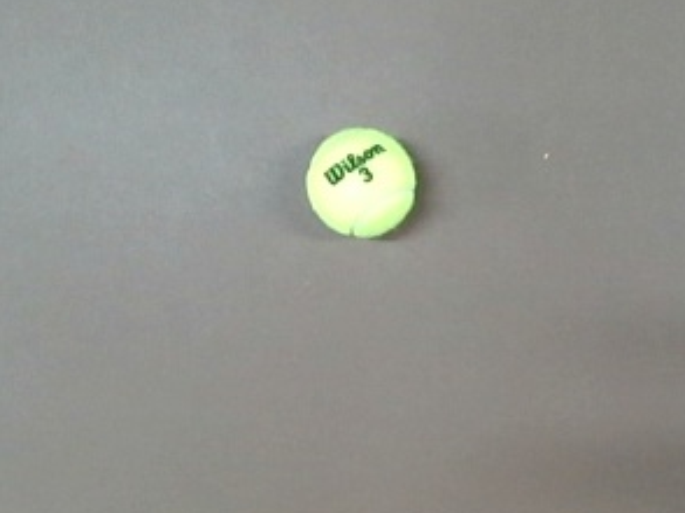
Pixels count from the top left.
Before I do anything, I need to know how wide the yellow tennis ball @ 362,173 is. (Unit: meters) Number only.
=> 0.066
